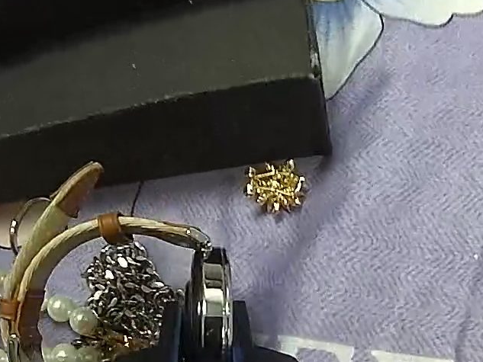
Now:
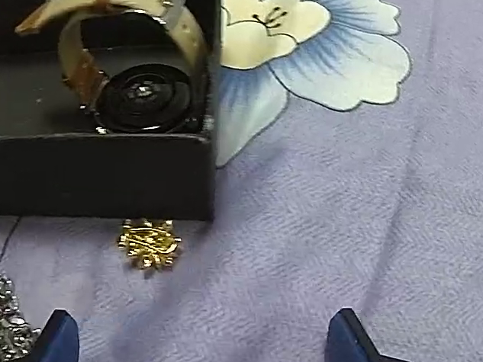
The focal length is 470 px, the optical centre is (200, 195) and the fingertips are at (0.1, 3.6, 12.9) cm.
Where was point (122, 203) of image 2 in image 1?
[238, 152]
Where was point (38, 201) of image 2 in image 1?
[157, 165]
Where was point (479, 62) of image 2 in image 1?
out of view
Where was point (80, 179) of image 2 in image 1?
[198, 134]
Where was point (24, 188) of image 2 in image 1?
[140, 155]
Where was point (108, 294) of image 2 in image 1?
[242, 244]
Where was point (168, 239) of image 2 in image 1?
[292, 179]
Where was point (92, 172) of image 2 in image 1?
[207, 127]
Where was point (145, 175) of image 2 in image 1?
[259, 121]
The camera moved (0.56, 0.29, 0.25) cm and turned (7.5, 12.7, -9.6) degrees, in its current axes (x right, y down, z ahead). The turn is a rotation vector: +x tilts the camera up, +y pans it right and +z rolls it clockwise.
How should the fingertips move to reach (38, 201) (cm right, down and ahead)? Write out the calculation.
Match in image 1: (157, 165)
Lens distortion: too large to triangulate
Depth by eye ≈ 15.6 cm
Right of the camera ≈ -5.6 cm
Down from the camera ≈ 0.2 cm
Offset = (right, down, depth) − fingertips = (-5.6, 0.2, 15.6) − (0.1, 3.6, 12.9) = (-5.7, -3.4, 2.7) cm
Between the fingers? no
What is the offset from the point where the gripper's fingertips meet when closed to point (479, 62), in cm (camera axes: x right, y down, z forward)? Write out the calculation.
Match in image 1: out of view, so can't triangulate
Depth by eye ≈ 17.8 cm
Right of the camera ≈ 12.5 cm
Down from the camera ≈ -6.0 cm
Offset = (right, down, depth) − fingertips = (12.5, -6.0, 17.8) − (0.1, 3.6, 12.9) = (12.4, -9.6, 4.9) cm
Between the fingers? no
